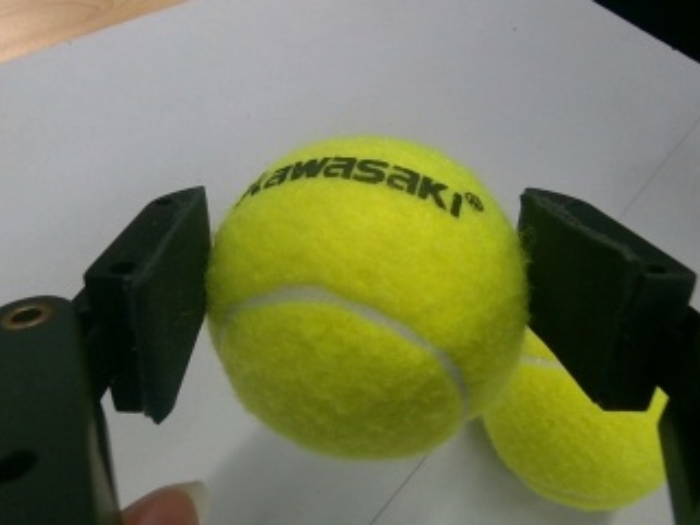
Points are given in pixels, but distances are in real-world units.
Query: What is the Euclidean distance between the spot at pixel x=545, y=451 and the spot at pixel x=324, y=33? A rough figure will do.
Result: around 290 mm
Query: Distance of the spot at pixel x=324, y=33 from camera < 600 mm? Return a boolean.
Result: true
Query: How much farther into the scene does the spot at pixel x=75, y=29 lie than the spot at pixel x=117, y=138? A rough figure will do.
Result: around 75 mm
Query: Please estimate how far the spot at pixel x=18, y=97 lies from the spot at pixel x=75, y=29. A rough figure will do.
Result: around 102 mm
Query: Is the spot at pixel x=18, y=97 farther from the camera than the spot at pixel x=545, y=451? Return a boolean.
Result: true
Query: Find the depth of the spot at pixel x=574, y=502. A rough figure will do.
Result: around 161 mm
